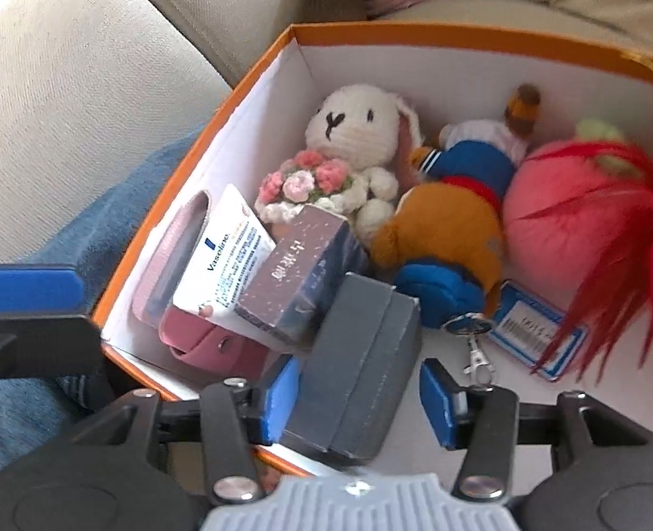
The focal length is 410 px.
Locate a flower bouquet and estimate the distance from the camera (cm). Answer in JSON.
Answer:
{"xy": [300, 183], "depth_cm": 22.0}

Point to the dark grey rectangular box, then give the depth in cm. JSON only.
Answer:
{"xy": [362, 367], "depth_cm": 16.6}

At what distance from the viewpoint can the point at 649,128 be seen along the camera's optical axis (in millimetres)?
165

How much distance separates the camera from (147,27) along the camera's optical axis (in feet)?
1.073

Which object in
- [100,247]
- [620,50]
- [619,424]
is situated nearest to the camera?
[619,424]

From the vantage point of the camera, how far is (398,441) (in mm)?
204

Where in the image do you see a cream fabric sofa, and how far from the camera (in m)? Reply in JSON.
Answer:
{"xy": [32, 115], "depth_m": 0.287}

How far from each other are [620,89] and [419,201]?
12.8 cm

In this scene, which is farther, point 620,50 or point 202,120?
point 202,120

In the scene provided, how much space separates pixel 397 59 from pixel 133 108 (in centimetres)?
24.6

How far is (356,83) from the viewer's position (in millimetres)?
256

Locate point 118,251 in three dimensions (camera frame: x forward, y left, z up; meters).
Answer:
(0.245, 0.132, 0.009)

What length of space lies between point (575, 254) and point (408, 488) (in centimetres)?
16.1

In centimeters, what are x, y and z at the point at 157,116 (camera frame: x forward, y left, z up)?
(35.3, 15.8, 13.9)

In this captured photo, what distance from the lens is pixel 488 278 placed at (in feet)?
0.659

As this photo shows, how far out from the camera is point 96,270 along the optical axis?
240 millimetres

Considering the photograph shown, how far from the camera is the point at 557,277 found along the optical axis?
190 millimetres

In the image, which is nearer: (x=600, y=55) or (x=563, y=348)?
(x=600, y=55)

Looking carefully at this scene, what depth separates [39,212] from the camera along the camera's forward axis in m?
0.307

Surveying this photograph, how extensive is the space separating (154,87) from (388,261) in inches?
11.21
